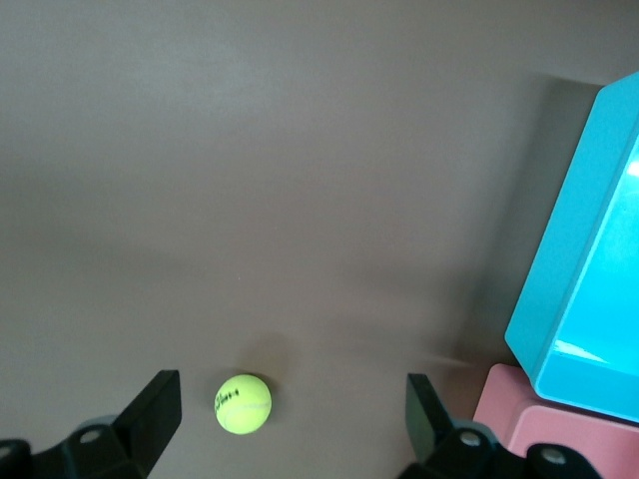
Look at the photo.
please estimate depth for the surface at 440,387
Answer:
474 millimetres from the camera.
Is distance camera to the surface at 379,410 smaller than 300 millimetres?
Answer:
No
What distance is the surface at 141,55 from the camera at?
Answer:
Its depth is about 417 millimetres.
